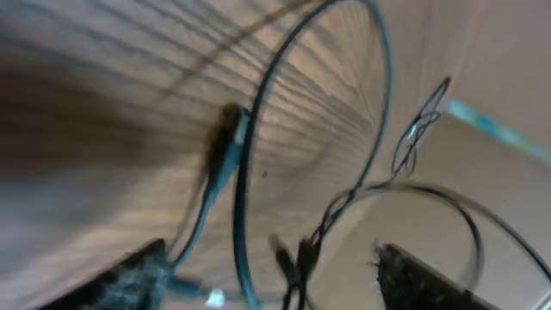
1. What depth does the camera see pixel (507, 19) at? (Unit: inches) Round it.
Around 16 inches.
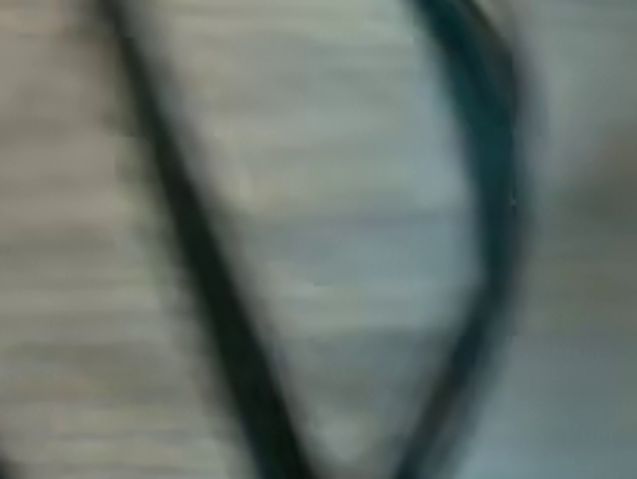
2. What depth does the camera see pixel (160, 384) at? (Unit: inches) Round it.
Around 8 inches.
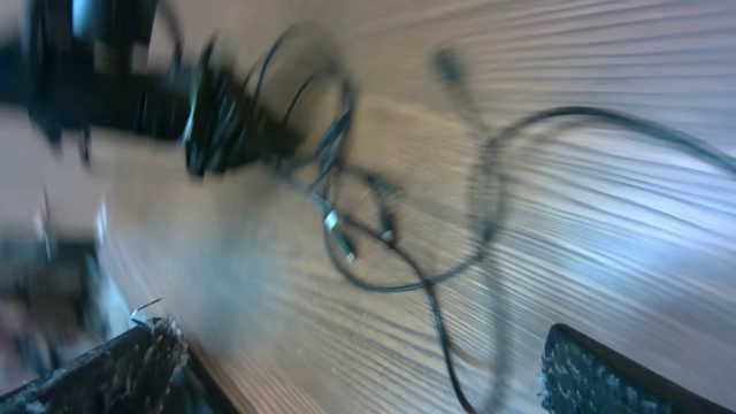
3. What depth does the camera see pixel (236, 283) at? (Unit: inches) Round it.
Around 18 inches.
